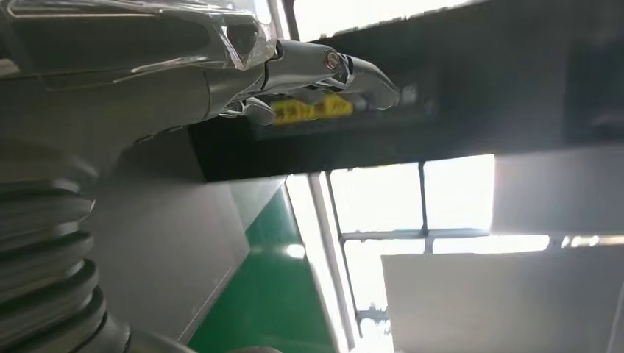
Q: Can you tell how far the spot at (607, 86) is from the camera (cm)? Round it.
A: 27cm.
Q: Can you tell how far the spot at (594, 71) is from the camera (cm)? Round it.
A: 26cm.
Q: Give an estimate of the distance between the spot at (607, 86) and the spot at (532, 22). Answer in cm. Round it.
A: 8cm.
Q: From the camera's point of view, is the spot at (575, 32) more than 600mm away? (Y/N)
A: N.
